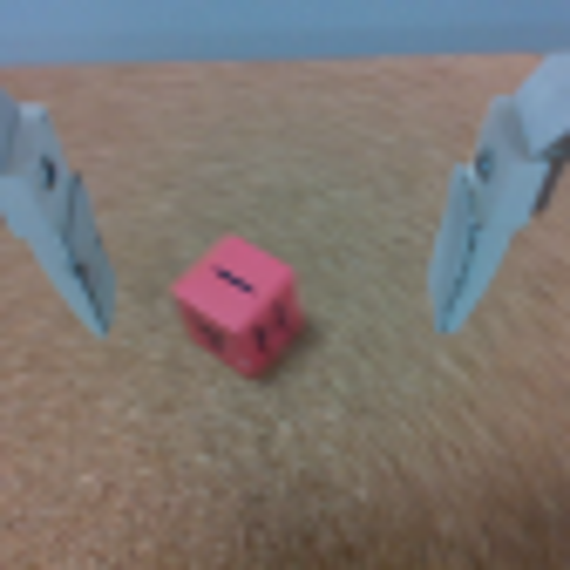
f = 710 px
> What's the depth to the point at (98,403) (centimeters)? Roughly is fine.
29 cm.
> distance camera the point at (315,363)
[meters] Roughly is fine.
0.29 m.
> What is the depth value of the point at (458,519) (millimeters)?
249 mm.
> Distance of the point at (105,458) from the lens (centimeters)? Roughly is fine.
27 cm.
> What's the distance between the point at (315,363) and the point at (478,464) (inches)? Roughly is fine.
3 in.
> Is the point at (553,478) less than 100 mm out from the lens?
No.
